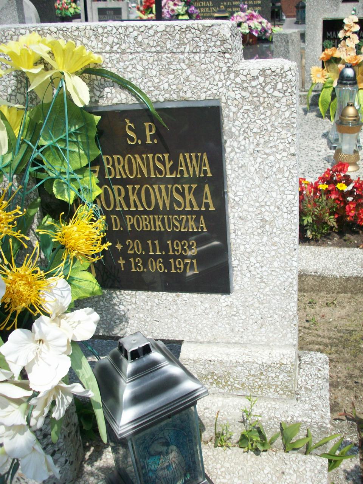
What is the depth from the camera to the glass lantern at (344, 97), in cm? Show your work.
Opposite edges: (347, 64), (335, 149)
True size across the view ≈ 38.4 cm
Apparent size = √((347 − 335)² + (149 − 64)²) = 86 px
Focal length ≈ 520 px
Depth = focal length × true size / apparent size = 520 × 38.4 / 86 = 232.2 cm
